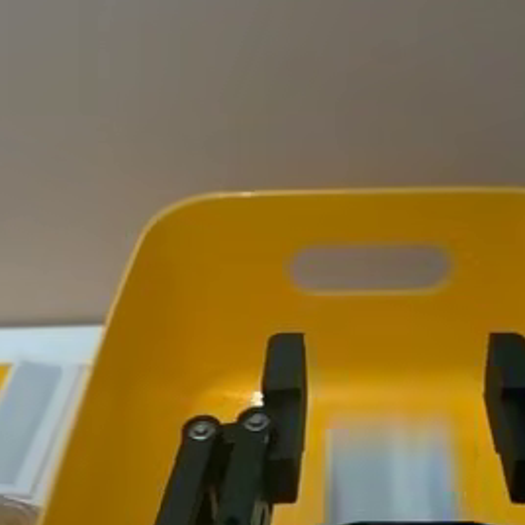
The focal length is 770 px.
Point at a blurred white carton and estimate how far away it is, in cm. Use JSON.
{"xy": [388, 467], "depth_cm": 37.5}
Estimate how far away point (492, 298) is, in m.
0.384
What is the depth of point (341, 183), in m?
0.410
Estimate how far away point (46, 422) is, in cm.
26.4
